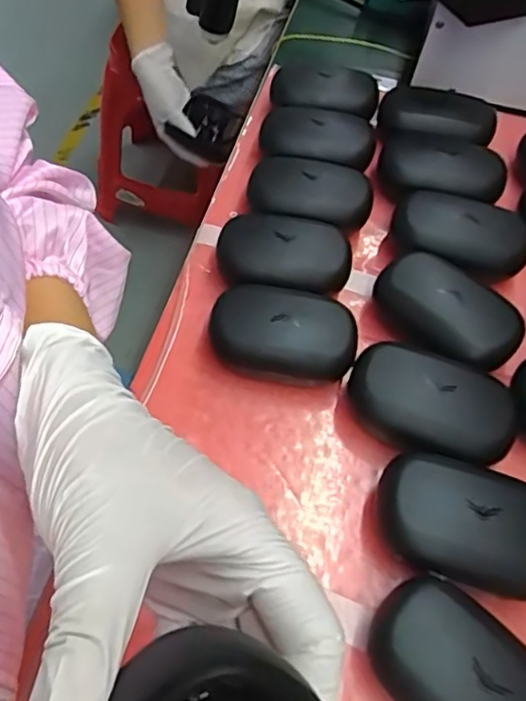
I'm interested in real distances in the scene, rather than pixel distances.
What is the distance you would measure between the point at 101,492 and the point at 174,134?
64.7 cm

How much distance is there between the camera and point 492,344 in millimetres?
383

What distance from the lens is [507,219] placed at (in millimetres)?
428

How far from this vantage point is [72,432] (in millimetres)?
194

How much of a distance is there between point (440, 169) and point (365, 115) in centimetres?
8.1

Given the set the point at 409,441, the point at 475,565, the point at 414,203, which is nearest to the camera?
the point at 475,565

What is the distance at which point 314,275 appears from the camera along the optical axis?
39.6 cm

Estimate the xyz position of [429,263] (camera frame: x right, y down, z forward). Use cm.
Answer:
(10.0, -5.6, 39.9)

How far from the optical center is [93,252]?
30.8cm

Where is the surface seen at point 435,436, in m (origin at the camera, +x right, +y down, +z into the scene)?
(0.088, 0.043, 0.351)

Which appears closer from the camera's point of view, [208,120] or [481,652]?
[481,652]

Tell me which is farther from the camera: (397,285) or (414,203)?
(414,203)

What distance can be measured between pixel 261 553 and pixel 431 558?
15.6 cm

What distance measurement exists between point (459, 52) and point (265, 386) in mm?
344

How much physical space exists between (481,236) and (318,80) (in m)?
0.187

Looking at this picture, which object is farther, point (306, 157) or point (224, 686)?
point (306, 157)

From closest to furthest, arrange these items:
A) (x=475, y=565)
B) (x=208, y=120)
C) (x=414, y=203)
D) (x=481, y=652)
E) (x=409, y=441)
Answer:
(x=481, y=652) → (x=475, y=565) → (x=409, y=441) → (x=414, y=203) → (x=208, y=120)

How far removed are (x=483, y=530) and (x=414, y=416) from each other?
0.206ft

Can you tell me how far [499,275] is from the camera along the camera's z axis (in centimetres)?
42.4

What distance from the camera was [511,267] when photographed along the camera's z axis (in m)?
0.424

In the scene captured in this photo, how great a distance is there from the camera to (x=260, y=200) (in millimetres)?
428

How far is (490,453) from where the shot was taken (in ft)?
1.149

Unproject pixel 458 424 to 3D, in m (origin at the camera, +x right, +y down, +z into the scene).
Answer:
(0.100, 0.036, 0.351)
